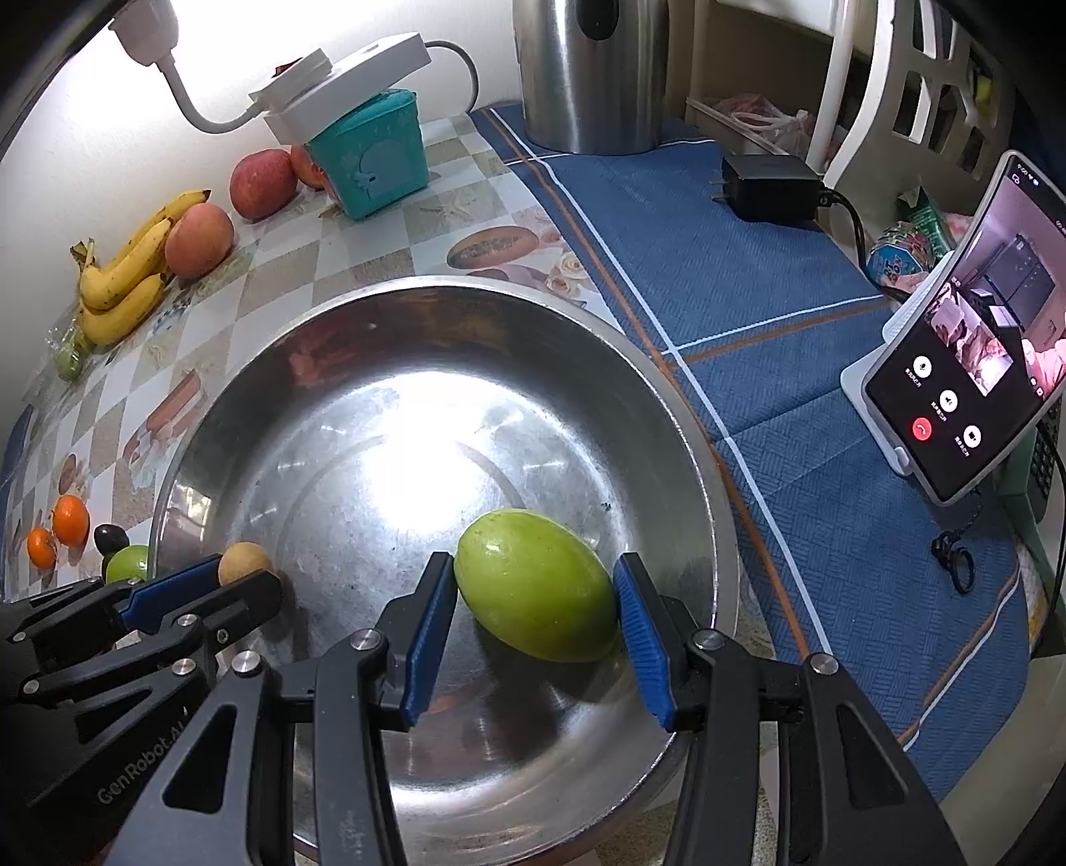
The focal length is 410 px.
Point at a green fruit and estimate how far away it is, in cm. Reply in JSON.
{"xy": [534, 584], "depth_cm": 9.9}
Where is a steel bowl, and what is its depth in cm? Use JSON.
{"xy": [416, 407], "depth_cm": 17.3}
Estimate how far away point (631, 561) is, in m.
0.111
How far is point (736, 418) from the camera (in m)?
0.160
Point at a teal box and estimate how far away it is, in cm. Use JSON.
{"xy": [372, 154], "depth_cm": 20.7}
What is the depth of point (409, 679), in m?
0.069
